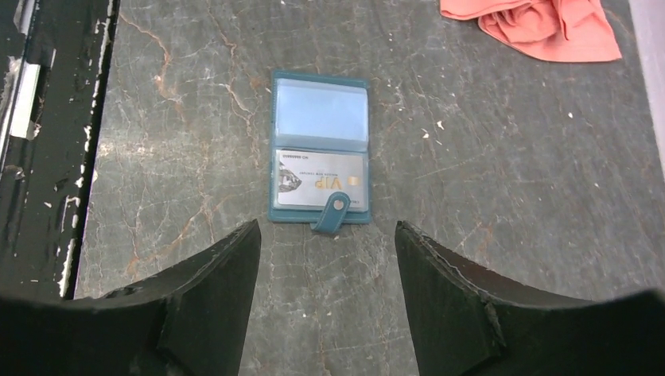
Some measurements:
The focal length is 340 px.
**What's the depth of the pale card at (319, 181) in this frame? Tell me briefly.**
I'd estimate 0.340 metres.

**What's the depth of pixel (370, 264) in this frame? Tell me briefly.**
I'd estimate 0.348 metres.

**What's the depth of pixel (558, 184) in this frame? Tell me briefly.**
I'd estimate 0.429 metres.

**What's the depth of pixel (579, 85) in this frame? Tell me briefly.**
I'd estimate 0.475 metres.

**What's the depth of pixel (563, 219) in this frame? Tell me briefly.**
I'd estimate 0.420 metres.

